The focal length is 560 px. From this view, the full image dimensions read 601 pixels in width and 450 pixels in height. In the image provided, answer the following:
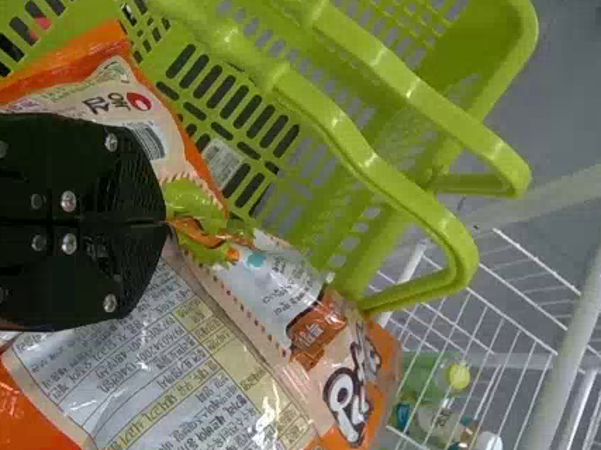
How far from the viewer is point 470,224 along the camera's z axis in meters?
0.49

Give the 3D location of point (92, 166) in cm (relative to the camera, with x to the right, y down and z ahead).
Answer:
(-4.9, -1.4, 13.7)

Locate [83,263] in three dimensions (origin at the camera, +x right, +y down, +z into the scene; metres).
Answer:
(-0.050, 0.009, 0.135)

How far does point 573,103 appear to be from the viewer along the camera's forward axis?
157.3 centimetres

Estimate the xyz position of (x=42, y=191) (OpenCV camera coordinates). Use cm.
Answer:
(-5.4, -0.7, 12.3)

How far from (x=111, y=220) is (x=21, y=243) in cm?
3.2

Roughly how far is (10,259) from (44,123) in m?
0.03

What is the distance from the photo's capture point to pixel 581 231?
1539 mm

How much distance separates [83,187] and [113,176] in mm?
12

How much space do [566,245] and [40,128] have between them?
1615 millimetres

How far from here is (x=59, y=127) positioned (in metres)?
0.13

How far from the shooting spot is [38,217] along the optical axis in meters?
0.12

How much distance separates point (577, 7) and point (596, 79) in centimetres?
23.9

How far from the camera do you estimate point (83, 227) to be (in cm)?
13.5

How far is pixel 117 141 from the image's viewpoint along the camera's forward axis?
0.482ft

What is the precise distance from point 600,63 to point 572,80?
0.14 metres

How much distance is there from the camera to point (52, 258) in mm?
125

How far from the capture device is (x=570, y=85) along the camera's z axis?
1.58 m
